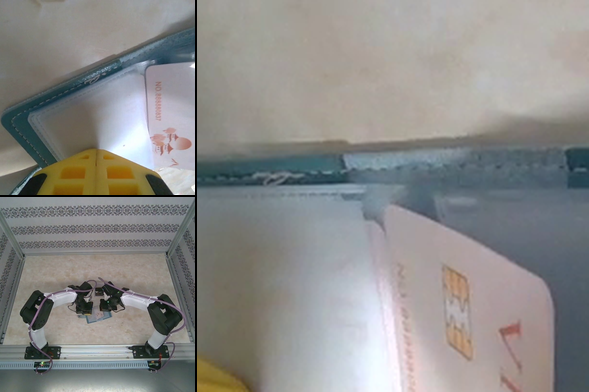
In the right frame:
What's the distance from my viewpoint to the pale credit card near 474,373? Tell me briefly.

Maybe 4.0 inches.

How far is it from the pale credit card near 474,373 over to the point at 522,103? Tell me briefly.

That's roughly 1.6 inches.

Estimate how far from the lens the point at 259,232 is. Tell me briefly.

Roughly 5.7 inches from the viewpoint.

